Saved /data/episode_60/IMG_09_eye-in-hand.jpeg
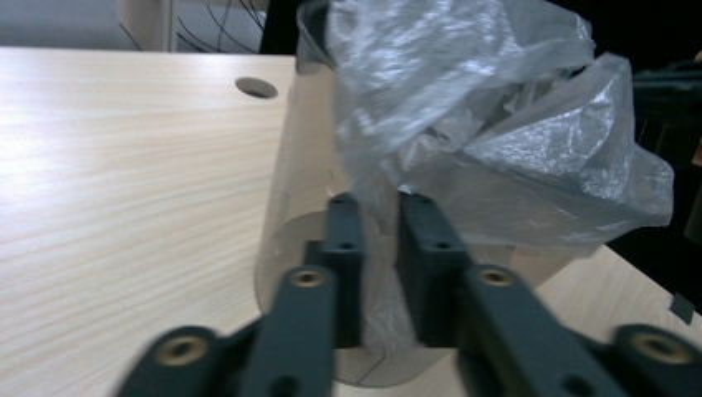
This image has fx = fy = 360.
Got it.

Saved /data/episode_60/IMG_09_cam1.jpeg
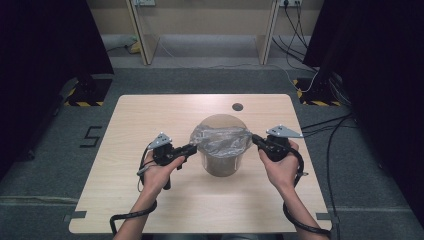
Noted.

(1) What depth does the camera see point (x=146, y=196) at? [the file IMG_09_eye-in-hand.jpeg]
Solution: Somewhere near 24.8 centimetres.
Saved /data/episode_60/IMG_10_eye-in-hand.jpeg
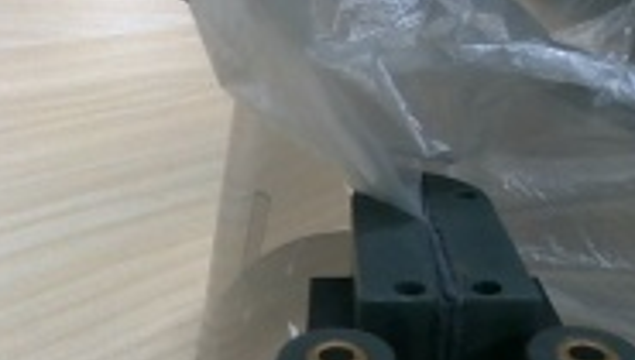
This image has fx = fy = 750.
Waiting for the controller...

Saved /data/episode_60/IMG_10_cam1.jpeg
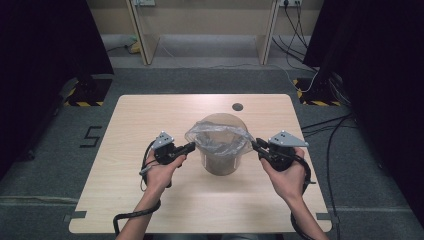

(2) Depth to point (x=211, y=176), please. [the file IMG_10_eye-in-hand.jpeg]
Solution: About 30.8 centimetres.
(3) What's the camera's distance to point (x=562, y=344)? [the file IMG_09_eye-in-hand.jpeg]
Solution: Its depth is about 5.3 centimetres.
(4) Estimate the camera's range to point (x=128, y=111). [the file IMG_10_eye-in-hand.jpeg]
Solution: About 32.7 centimetres from the camera.
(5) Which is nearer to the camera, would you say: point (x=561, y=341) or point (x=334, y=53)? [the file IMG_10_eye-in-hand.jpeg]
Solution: I'd say point (x=561, y=341).
